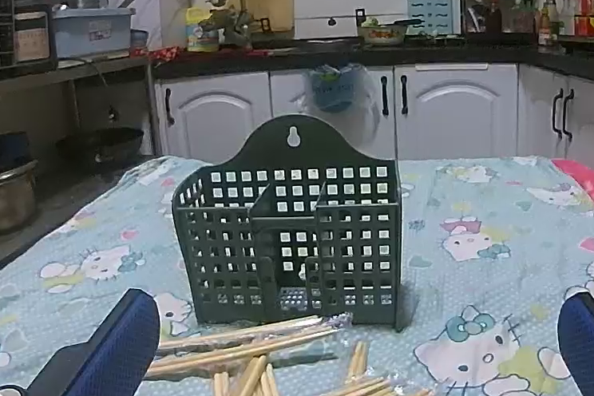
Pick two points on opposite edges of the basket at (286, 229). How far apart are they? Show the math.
True span ≈ 17.6 cm
Edges: (174, 218), (401, 222)
Span in pixels = √((401 - 174)² + (222 - 218)²) = 227 px
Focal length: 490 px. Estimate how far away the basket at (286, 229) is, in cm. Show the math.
Depth = focal length · true span / span in pixels = 490 · 17.6 / 227 = 38.0 cm
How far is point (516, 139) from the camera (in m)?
1.569
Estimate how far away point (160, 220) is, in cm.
62.0
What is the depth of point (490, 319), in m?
0.374
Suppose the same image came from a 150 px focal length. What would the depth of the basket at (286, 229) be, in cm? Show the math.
Depth = focal length · true span / span in pixels = 150 · 17.6 / 227 = 11.6 cm
